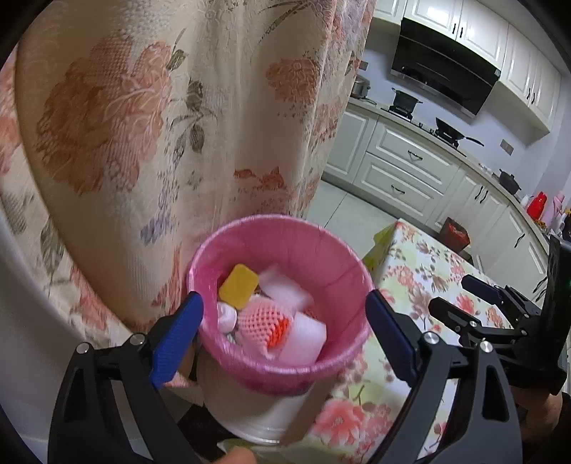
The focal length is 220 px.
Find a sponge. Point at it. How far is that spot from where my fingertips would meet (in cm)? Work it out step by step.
Where the fingertips would meet: at (283, 292), depth ~ 13.1 cm
Sponge: at (236, 290), depth ~ 35.0 cm
Forward = object depth - fingertip depth = 35.0 - 13.1 = 21.9 cm
Right of the fingertips ~ -7.8 cm
Down from the fingertips ~ 5.7 cm
Straight-line distance = sqrt(forward**2 + right**2 + down**2) = sqrt(21.9**2 + (-7.8)**2 + 5.7**2) = 23.9 cm
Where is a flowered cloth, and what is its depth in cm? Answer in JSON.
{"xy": [413, 270], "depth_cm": 43.2}
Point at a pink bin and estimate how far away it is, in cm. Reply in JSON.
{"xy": [310, 255], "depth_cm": 37.6}
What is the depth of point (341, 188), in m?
1.876
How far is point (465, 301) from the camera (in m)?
0.389
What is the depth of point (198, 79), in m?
0.145
